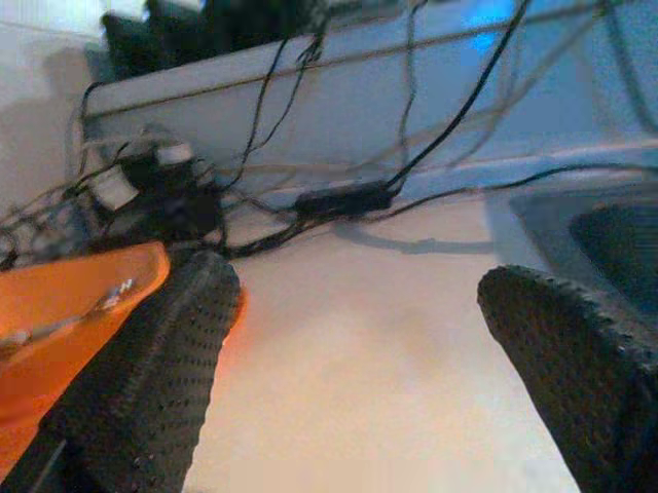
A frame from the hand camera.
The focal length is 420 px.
the power adapter @ column 344, row 195 depth from viewpoint = 55 cm.
the spot at column 144, row 433 camera range = 6 cm.
estimated 3D distance, the spot at column 573, row 356 to the power adapter @ column 344, row 195 = 49 cm.
distance from camera to the spot at column 344, row 204 = 55 cm.
